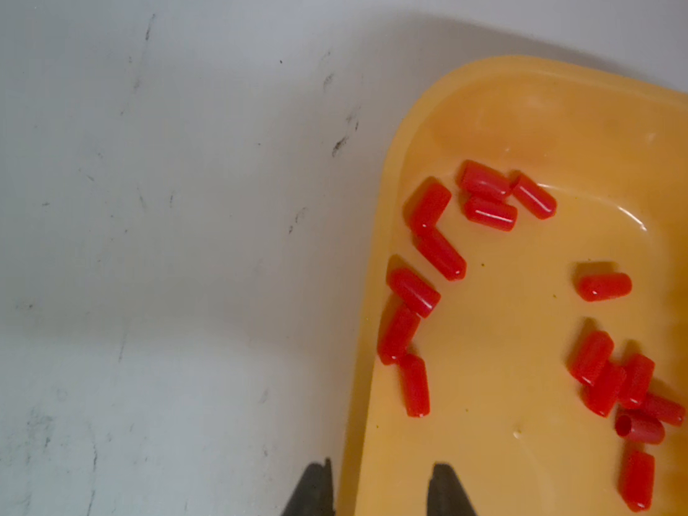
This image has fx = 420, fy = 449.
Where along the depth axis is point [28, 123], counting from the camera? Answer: 0.186 m
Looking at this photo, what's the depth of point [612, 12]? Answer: 0.212 m
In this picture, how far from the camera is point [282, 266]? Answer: 0.184 m
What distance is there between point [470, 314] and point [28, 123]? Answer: 0.205 m
